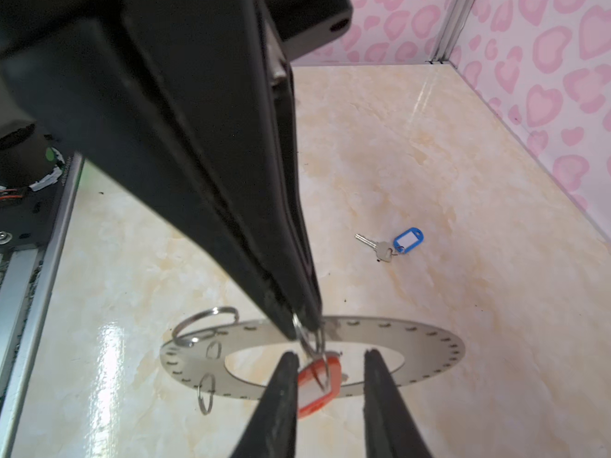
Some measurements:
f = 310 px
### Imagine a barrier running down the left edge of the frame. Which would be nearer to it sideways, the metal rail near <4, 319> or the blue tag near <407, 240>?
The metal rail.

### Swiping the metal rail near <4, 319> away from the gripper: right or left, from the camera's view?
Left.

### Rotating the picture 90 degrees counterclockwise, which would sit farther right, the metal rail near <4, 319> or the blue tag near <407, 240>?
The metal rail.

